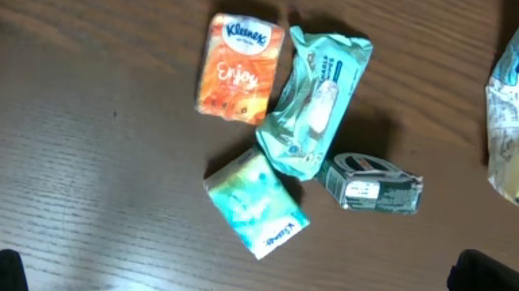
Q: How long is the orange packet at pixel 244,39 in actual size? Use centimetres. A rough figure will do.
A: 7
Q: Checking: how far is the teal packet at pixel 298,128 from the orange packet at pixel 244,39? Use centimetres. A rough figure will do.
A: 8
Q: Tell me if the orange packet at pixel 244,39 would slide into a 8 cm opening without touching the sides. (yes/no)
A: Yes.
